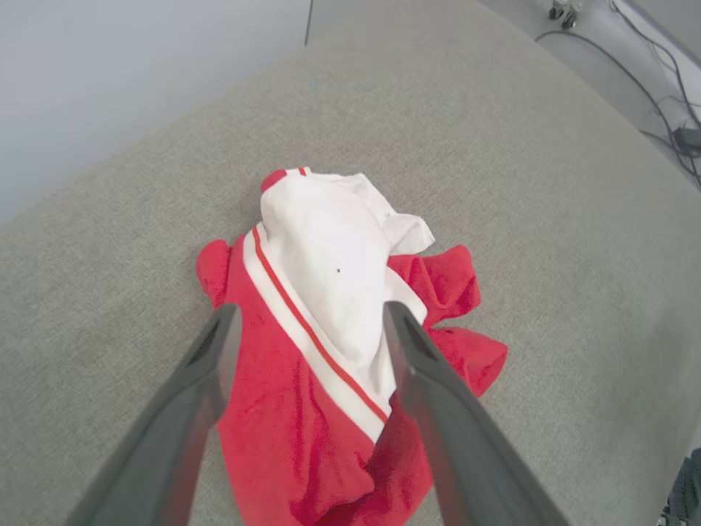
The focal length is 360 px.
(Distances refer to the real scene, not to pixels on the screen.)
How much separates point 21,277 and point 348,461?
0.759 feet

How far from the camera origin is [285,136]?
0.992 feet

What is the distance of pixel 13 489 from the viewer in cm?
16.4

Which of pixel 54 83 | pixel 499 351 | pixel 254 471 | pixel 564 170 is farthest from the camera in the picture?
pixel 564 170

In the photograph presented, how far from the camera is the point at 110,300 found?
0.215 m

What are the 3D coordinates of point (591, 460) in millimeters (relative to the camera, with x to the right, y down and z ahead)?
(170, 140, 265)

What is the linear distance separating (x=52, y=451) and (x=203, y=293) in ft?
0.378

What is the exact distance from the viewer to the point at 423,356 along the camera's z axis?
0.084 meters

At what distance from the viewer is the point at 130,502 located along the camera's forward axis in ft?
0.167

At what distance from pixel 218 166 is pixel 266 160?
0.126ft

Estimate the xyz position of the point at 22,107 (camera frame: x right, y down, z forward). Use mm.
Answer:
(-287, -136, 276)

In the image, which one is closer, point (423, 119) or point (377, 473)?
point (377, 473)

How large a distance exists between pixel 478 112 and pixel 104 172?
0.350 metres

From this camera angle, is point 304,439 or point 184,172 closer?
point 304,439

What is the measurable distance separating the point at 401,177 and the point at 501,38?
263 mm

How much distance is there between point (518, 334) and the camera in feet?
0.914

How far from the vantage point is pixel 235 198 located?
26.6 centimetres

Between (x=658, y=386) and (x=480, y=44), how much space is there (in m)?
0.381

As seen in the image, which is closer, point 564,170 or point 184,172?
point 184,172

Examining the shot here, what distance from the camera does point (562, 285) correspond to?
1.024ft

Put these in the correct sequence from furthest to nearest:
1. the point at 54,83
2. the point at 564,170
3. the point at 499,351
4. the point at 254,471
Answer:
the point at 564,170 → the point at 54,83 → the point at 499,351 → the point at 254,471

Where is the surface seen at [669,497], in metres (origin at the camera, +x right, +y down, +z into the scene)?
(0.248, 0.182, 0.288)

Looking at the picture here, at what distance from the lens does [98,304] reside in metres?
0.212
